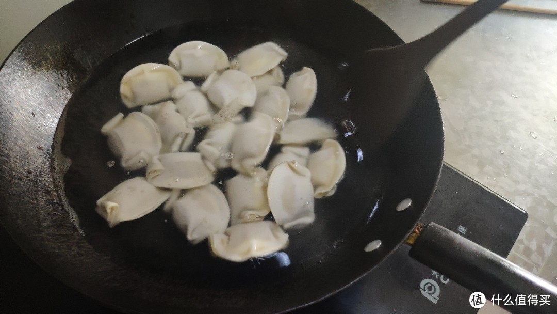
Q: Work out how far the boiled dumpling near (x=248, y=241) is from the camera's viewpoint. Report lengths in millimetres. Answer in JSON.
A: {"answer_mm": 327}
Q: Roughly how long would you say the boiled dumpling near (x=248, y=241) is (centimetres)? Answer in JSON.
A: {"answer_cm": 6.0}
